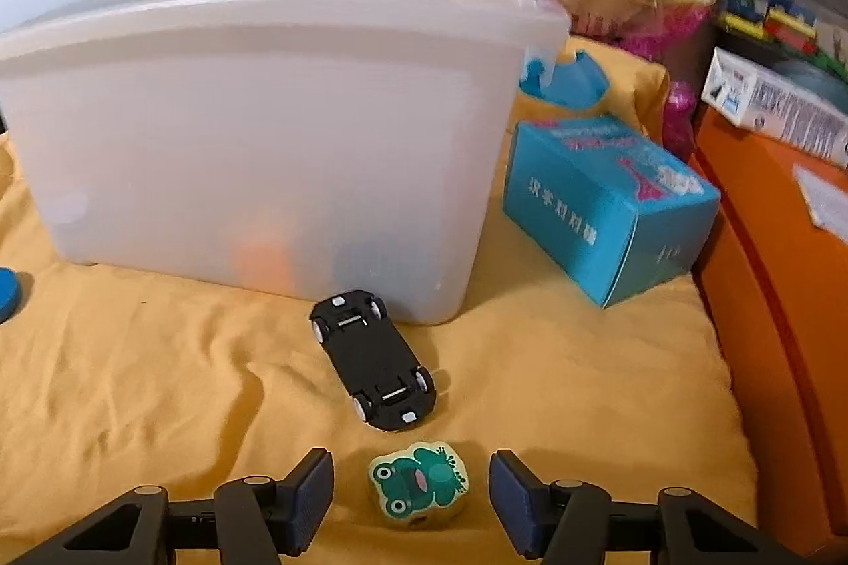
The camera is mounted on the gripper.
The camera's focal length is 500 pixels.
Suppose the left side of the image were blacked out. Would the blue tissue box at column 613, row 207 be hidden?
[A] yes [B] no
B

In the picture, is moving to the blue tissue box at column 613, row 207 from the centre a move towards or away from the left edge?
[A] towards [B] away from
B

